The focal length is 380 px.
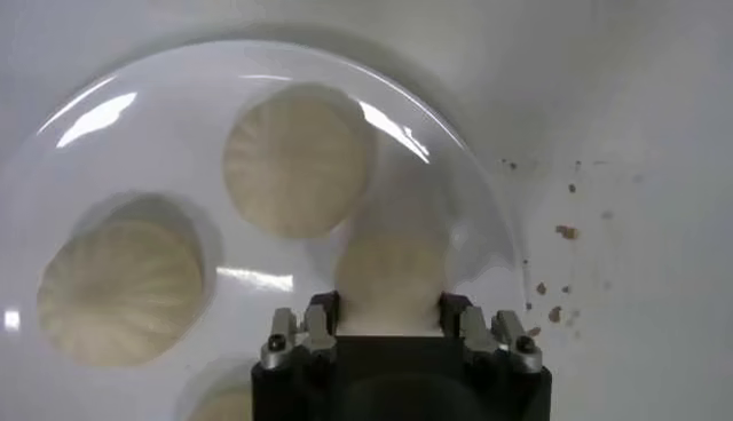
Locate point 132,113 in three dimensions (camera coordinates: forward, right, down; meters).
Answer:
(0.216, -0.136, -0.058)

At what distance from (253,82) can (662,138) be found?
27.2 centimetres

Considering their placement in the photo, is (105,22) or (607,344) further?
(607,344)

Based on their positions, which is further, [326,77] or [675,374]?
[675,374]

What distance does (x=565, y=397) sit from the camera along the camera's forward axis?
259 millimetres

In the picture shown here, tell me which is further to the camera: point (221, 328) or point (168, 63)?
point (221, 328)

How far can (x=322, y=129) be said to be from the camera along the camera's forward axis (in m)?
0.202

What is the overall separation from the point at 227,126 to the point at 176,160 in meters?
0.037

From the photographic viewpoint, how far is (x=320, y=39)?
9.40 inches

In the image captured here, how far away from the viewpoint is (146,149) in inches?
8.77

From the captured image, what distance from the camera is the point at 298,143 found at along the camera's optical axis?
0.198 metres

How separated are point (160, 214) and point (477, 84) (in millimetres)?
215

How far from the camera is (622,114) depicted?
0.839 ft

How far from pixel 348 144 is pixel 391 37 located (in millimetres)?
87

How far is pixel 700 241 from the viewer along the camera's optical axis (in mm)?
263

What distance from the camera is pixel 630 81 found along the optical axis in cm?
25.6

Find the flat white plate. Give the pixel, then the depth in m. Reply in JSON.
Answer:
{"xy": [69, 161], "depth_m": 0.214}

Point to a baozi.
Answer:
(389, 277)

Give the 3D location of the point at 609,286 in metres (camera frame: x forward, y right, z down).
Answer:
(0.258, 0.164, 0.049)
